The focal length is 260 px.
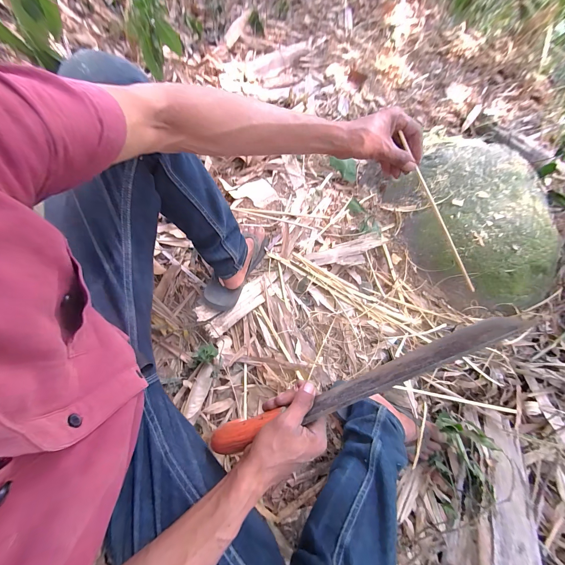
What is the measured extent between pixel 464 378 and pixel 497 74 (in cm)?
180.3

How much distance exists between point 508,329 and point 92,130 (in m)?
0.389

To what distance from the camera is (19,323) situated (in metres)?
0.157

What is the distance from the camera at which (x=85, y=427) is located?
0.708 ft

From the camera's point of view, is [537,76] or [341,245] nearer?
[341,245]

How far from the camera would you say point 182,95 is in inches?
10.71

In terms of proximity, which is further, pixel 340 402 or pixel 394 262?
pixel 394 262

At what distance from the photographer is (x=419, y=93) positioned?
1.332 meters

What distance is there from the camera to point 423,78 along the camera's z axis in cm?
135.7

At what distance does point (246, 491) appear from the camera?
0.828ft

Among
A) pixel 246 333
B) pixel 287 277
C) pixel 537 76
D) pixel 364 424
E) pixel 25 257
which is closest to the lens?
pixel 25 257

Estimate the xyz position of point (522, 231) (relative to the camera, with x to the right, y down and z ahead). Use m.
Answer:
(0.542, -0.116, 0.588)

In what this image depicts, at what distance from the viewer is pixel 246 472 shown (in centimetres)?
26.0

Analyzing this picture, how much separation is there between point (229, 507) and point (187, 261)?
543 mm

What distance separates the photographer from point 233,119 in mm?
298

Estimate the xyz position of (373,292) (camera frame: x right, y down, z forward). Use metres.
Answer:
(0.228, 0.026, 0.655)

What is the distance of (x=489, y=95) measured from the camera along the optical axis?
1411 mm

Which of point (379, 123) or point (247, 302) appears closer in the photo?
point (379, 123)

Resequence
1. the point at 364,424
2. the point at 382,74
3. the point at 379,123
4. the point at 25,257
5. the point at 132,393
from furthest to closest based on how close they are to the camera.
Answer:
the point at 382,74 > the point at 364,424 > the point at 379,123 > the point at 132,393 > the point at 25,257

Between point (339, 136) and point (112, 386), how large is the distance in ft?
1.272

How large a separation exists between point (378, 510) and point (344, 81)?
1543mm

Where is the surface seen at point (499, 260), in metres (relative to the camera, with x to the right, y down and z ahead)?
(0.490, -0.049, 0.589)

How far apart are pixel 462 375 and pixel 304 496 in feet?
1.468
